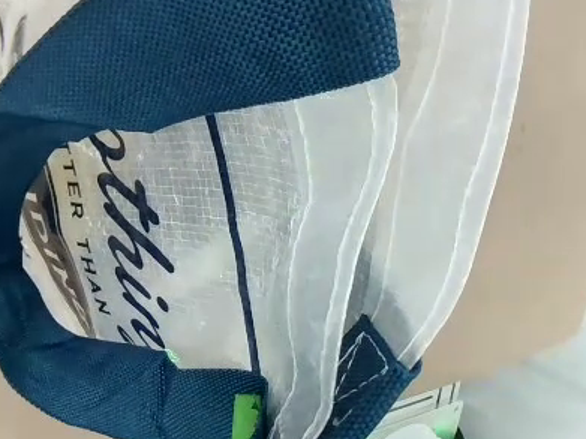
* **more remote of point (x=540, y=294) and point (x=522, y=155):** Point (x=540, y=294)
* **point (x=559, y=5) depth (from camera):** 478 mm
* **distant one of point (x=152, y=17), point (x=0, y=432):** Point (x=0, y=432)
